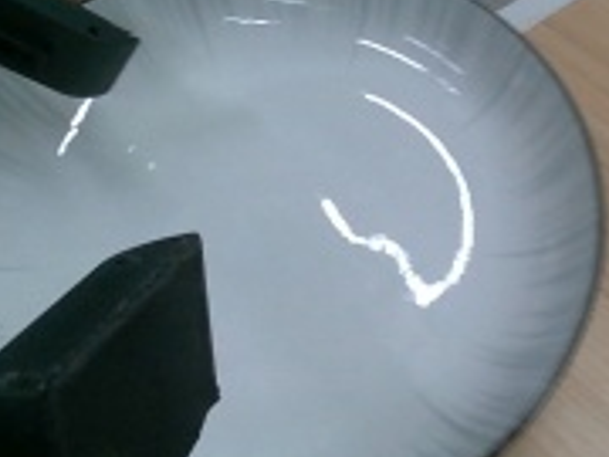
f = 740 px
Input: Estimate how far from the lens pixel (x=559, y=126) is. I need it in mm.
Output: about 197 millimeters
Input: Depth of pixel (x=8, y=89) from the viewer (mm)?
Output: about 228 millimeters
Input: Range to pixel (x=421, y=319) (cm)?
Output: about 20.1 centimeters
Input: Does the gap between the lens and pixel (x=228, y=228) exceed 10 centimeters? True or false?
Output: true
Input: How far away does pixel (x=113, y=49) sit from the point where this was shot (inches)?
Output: about 7.7 inches
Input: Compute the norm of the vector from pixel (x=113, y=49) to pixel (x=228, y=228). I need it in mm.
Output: about 61 millimeters
